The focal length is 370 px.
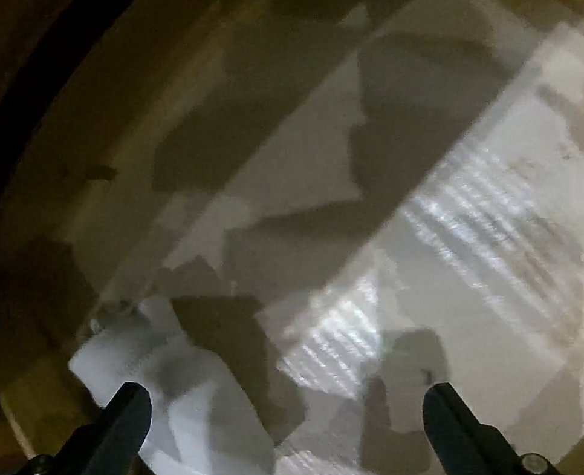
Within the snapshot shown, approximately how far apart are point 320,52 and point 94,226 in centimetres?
12.9

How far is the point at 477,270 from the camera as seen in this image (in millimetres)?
112

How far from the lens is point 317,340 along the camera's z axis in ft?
0.41

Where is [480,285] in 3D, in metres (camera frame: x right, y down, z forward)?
(0.062, 0.014, 0.111)

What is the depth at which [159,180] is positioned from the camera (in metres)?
0.15

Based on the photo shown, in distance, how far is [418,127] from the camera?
0.13 meters

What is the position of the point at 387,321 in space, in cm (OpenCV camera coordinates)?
(3.2, 2.7, 11.8)

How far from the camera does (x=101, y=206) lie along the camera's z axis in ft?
0.53

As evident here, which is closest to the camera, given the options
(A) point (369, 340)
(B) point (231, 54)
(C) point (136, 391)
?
(C) point (136, 391)

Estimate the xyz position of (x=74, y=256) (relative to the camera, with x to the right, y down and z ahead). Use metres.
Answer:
(-0.108, 0.007, 0.163)

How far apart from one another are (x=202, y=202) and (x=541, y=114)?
138 millimetres

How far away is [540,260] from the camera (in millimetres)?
106

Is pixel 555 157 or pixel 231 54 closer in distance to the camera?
pixel 555 157

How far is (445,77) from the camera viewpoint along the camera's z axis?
0.412ft

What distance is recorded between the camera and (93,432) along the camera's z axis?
0.07 meters

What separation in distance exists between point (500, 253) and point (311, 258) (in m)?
0.07

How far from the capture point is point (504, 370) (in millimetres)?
104

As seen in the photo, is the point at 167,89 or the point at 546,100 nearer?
the point at 546,100

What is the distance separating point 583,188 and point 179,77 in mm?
175

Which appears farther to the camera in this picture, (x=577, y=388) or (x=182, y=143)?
(x=182, y=143)

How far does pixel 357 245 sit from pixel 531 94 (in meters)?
0.09

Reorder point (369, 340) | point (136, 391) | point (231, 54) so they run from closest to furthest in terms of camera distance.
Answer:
point (136, 391) → point (369, 340) → point (231, 54)

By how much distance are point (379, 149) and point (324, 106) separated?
0.091ft
